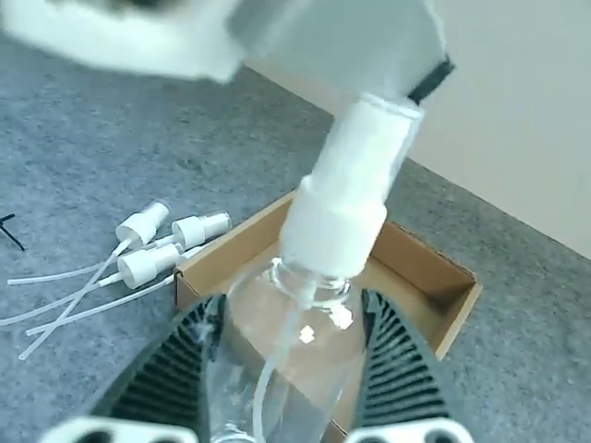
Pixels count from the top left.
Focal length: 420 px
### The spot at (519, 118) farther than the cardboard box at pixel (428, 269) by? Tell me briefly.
0.077 m farther.

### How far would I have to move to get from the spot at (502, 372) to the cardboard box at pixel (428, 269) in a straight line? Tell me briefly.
Approximately 0.088 m.

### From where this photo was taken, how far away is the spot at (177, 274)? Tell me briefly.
It's roughly 0.249 m from the lens.

